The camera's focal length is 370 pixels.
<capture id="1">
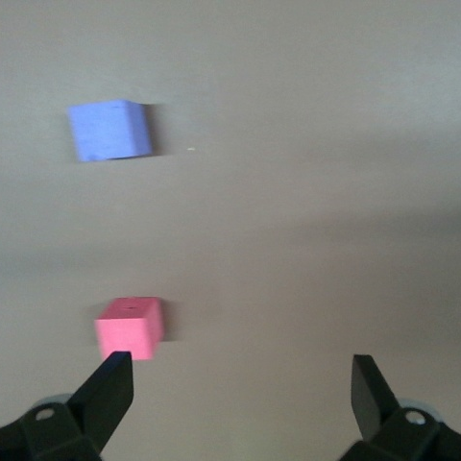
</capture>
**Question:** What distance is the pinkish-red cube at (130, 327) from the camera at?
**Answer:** 45.9 centimetres

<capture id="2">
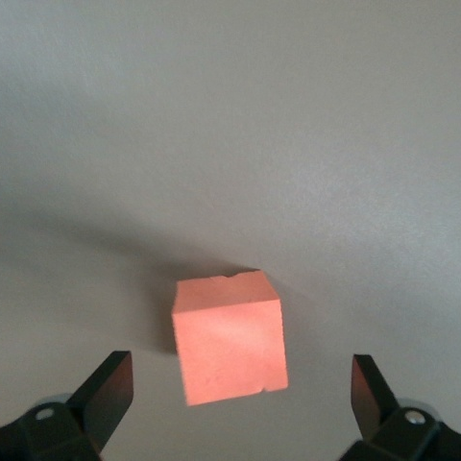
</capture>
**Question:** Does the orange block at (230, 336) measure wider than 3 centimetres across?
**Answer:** yes

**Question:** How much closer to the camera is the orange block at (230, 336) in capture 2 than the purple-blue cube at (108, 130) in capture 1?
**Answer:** 18.4 centimetres

